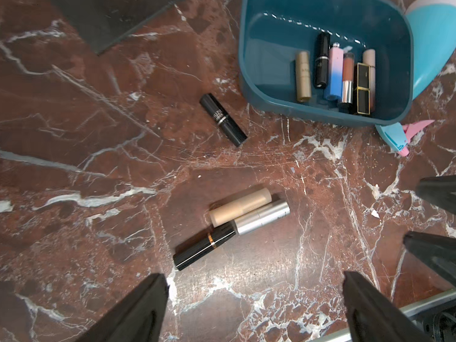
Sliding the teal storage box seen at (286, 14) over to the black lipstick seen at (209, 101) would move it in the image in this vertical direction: down.
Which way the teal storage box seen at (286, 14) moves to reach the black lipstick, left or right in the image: left.
